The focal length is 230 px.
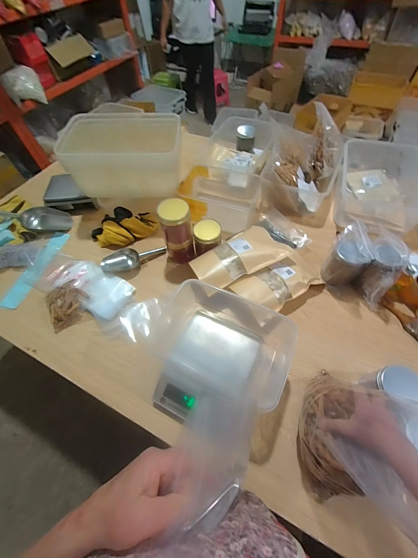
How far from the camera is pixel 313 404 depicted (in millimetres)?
449

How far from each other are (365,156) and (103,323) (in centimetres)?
242.4

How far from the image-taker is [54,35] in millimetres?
1676

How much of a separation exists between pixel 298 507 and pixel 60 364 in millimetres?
645

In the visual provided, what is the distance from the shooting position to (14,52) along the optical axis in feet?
4.837

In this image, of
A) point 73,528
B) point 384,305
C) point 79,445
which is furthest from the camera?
point 79,445

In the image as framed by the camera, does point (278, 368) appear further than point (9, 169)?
No

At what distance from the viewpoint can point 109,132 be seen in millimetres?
781

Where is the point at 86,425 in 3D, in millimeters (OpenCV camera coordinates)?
(-634, 755, 1201)

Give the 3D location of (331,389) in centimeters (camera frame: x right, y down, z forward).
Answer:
(23.9, 21.6, 45.3)

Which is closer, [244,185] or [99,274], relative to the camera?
[99,274]

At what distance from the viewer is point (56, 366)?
2.066ft

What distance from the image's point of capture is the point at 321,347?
0.615 m

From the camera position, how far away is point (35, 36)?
1.561 metres

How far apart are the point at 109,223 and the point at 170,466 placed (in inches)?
30.75

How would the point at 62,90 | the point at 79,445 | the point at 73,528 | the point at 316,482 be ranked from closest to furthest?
the point at 73,528, the point at 316,482, the point at 79,445, the point at 62,90

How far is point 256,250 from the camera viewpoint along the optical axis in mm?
669

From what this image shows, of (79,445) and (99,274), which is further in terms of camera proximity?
(79,445)

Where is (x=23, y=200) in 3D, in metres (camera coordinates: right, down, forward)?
(-0.763, -0.322, 0.958)

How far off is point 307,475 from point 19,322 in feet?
2.762

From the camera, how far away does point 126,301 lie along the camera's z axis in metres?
0.700

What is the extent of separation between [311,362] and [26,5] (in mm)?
2426

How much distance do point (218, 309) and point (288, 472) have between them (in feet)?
1.309
